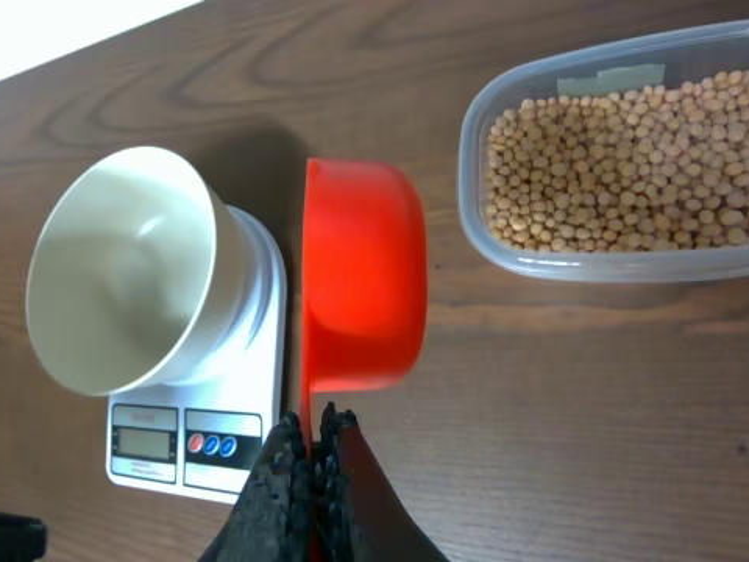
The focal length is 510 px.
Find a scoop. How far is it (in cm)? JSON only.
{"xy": [364, 225], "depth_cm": 9.6}
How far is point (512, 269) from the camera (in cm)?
25.2
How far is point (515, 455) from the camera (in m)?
0.29
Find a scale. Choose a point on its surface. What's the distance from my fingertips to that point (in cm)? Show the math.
Where the fingertips would meet: pixel (298, 464), depth ≈ 9.5 cm
Scale: pixel (188, 428), depth ≈ 37.3 cm
Ahead = object depth − fingertip depth = 37.3 − 9.5 = 27.8 cm
Right of the fingertips ≈ -8.2 cm
Down from the fingertips ≈ 7.6 cm
Distance = √(ahead² + right² + down²) = √(27.8² + (-8.2)² + 7.6²) = 30.0 cm
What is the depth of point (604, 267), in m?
0.23
